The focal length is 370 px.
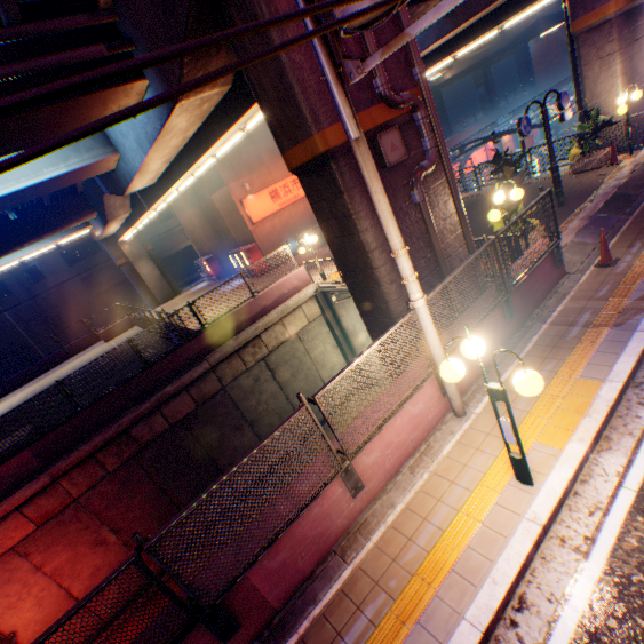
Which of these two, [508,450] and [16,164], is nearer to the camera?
[16,164]

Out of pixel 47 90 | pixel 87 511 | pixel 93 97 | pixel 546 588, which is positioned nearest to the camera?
pixel 47 90

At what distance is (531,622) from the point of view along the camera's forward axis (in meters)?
3.63

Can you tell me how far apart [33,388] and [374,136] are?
96.9 ft

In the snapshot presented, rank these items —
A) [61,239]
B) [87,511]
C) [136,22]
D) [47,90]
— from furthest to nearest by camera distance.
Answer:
[61,239]
[87,511]
[136,22]
[47,90]

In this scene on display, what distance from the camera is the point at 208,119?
34.1 feet

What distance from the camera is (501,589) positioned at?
383 cm

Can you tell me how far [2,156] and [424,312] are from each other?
10.2 metres

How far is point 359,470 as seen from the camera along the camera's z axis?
534 centimetres

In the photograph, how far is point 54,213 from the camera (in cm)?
2118

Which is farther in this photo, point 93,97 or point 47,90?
point 93,97

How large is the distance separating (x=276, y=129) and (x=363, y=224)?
2424mm

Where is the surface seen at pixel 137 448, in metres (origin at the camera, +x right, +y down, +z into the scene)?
(-6.68, 4.65, 13.37)

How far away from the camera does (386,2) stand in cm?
225

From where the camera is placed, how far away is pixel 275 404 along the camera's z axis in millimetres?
16437

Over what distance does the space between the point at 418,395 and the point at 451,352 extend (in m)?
0.92

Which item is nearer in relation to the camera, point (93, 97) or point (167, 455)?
point (93, 97)

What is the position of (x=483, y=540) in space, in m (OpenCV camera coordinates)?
(1.99, 2.69, 4.35)

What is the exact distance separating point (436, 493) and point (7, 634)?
15.2m

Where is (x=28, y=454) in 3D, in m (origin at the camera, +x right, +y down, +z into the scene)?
(-9.35, 4.25, 11.79)

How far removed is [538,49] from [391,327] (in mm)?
61532

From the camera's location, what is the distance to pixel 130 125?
10.8 m

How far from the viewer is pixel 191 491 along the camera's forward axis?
14564mm
